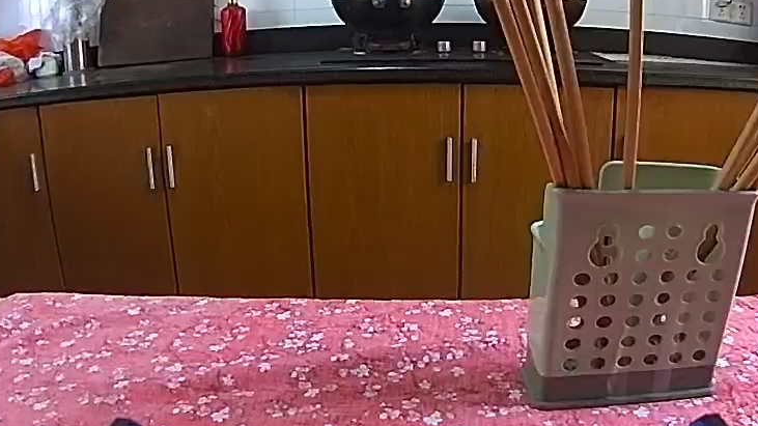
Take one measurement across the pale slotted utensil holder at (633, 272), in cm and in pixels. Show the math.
True size: about 15.0 cm
Edges: (633, 401), (647, 163)
Size in the image = sqrt((647 - 633)^2 + (401 - 163)^2) = 238 px
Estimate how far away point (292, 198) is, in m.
1.532
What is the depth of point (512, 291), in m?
1.616
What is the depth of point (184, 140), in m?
1.480
